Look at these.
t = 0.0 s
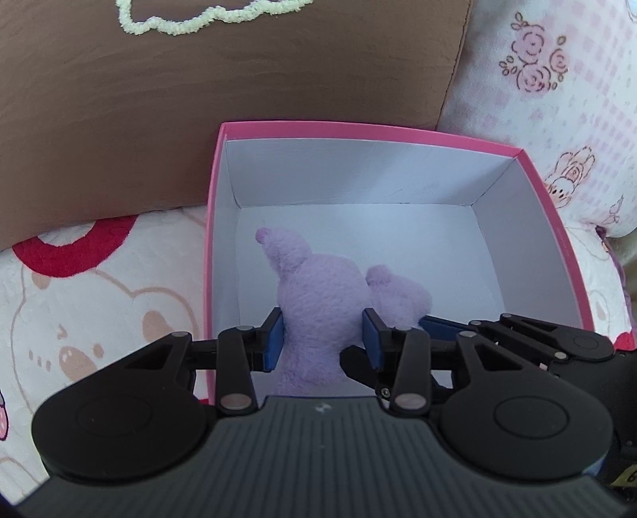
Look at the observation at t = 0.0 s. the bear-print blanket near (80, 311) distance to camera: 8 inches
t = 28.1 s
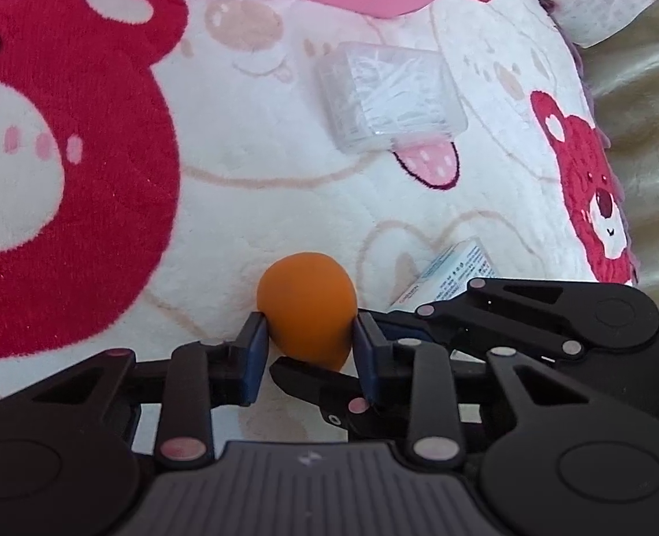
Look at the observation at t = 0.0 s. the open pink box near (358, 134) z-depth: 9 inches
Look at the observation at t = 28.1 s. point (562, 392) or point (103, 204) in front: point (562, 392)
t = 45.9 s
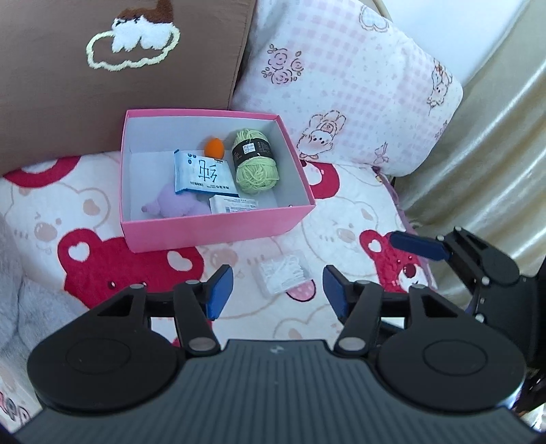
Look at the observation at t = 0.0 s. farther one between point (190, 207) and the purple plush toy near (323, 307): point (190, 207)
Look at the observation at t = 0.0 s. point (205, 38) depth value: 6 inches
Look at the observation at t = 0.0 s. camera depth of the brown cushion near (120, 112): 7 inches
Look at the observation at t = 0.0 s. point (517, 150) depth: 9 inches
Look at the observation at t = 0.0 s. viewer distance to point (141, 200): 10 inches
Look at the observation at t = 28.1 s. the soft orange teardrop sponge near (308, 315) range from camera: 6 inches
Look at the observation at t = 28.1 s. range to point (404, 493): 2 inches
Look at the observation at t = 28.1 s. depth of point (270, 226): 8 inches
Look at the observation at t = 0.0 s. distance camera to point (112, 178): 9 inches
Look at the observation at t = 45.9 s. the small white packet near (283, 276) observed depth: 16 inches
